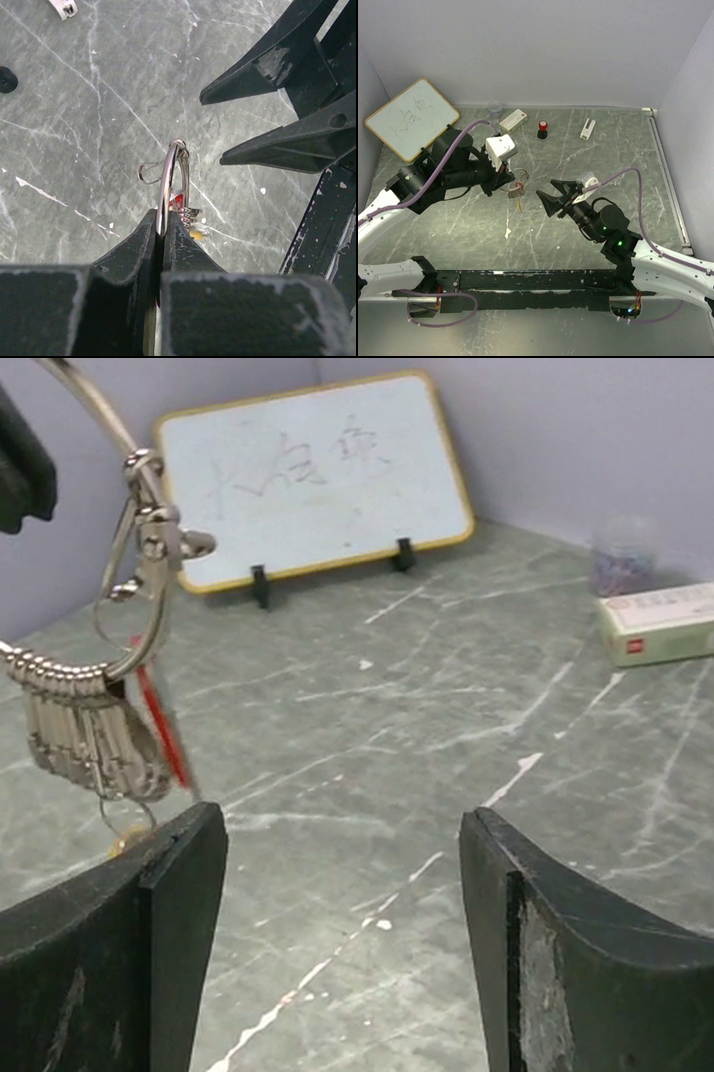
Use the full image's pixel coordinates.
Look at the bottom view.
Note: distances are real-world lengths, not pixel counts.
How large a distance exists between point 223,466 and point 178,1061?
70.1 centimetres

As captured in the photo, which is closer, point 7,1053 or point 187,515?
point 7,1053

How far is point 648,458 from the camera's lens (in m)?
0.644

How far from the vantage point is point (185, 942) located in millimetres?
119

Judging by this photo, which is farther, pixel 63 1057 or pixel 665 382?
pixel 665 382

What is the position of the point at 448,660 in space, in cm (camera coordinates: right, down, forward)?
(7.8, -4.7, 60.0)

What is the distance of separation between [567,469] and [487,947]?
0.688 meters

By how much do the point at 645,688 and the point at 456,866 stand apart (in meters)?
0.224

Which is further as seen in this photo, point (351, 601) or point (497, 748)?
point (351, 601)

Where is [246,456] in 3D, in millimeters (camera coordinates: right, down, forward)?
(-114, -268, 734)

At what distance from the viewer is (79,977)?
0.250ft

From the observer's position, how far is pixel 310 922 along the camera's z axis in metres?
0.417

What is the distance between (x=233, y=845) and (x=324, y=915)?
3.51 inches

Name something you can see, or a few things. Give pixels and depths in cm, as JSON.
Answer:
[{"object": "keys", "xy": [93, 736], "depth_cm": 18.4}, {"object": "whiteboard", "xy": [312, 470], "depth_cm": 73.0}]

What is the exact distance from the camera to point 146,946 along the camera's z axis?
0.098 m

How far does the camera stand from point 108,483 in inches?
29.43

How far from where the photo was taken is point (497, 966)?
105 millimetres

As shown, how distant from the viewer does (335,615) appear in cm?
67.6
